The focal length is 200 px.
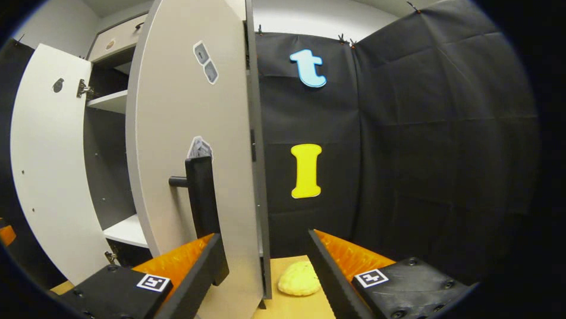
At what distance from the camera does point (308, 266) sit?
2.052ft

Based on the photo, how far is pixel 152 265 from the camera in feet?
0.243

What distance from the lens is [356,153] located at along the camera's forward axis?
1.046m

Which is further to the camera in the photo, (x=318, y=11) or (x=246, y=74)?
(x=318, y=11)

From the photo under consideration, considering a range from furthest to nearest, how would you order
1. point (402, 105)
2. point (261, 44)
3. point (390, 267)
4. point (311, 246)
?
point (261, 44)
point (402, 105)
point (311, 246)
point (390, 267)

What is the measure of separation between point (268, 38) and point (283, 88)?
1.288 ft

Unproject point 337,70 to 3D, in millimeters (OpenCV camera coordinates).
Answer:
(346, -590, 988)

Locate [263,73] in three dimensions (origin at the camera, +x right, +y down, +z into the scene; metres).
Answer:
(-0.092, -0.519, 0.914)

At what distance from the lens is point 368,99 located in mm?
944

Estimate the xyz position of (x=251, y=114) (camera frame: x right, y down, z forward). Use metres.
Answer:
(-0.058, -0.096, 0.345)

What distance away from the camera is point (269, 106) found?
3.076 ft

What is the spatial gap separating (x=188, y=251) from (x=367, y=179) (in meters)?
1.061

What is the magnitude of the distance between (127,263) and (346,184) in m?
1.147

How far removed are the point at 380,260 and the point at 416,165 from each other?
826mm

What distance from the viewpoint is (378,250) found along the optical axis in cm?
89.1

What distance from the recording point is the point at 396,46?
665 mm

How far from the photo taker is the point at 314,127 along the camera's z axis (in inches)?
39.01

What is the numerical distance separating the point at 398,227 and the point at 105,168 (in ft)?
4.149

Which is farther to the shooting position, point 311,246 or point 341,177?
point 341,177

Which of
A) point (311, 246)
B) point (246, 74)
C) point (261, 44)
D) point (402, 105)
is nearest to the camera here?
point (311, 246)

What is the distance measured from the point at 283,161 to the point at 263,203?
2.061 feet

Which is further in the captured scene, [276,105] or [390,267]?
[276,105]

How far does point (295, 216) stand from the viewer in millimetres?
1029
